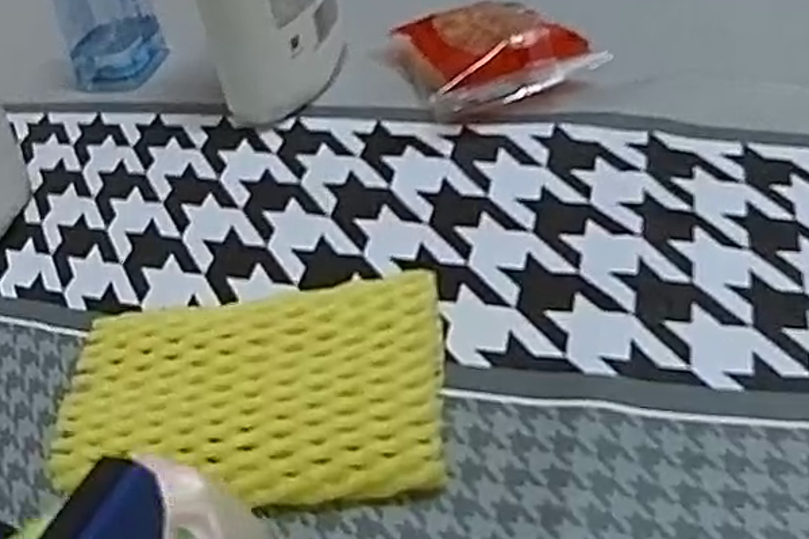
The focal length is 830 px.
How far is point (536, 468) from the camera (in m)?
0.21
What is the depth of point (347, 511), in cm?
20.3
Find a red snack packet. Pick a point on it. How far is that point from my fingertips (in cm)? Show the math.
Where the fingertips would meet: at (507, 456), depth ≈ 12.9 cm
Red snack packet: at (481, 54), depth ≈ 31.7 cm
Ahead = object depth - fingertip depth = 31.7 - 12.9 = 18.8 cm
Right of the fingertips ≈ -0.9 cm
Down from the fingertips ≈ -10.4 cm
Total distance = √(ahead² + right² + down²) = √(18.8² + (-0.9)² + (-10.4)²) = 21.5 cm
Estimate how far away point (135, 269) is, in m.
0.28
